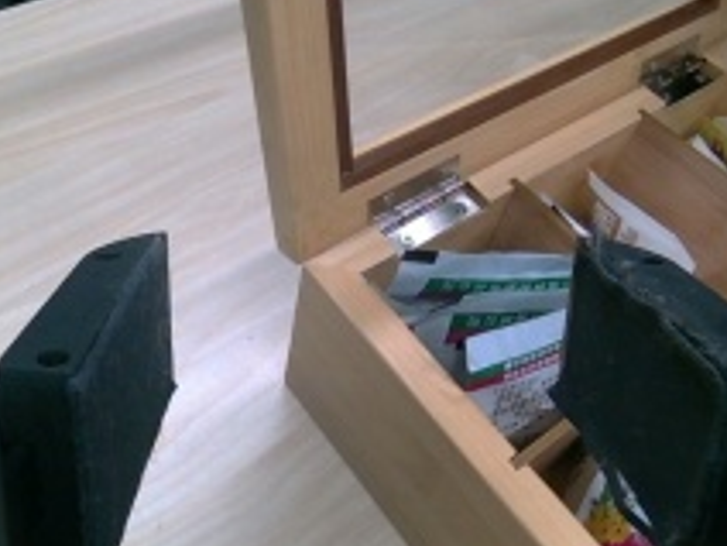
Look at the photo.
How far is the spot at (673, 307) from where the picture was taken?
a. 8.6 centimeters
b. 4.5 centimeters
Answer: a
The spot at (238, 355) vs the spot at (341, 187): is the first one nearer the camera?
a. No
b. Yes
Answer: a
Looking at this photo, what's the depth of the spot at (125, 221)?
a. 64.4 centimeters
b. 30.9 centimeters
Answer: b
